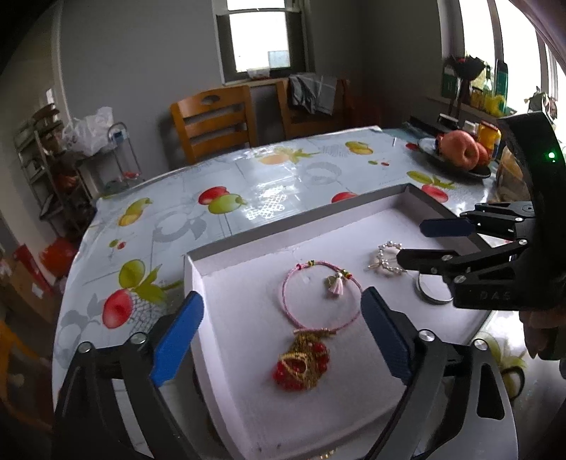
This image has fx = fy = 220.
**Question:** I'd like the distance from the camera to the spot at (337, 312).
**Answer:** 0.174 m.

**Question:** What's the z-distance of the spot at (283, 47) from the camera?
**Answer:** It's about 0.950 m away.

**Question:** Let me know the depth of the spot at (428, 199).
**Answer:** It's about 0.237 m away.

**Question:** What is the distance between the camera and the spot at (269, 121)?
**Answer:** About 1.091 m.

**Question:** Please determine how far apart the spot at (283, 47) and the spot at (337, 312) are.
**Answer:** About 1.415 m.

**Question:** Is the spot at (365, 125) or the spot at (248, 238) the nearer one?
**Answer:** The spot at (248, 238) is nearer the lens.

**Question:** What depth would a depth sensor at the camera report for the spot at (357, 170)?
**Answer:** Around 0.370 m.

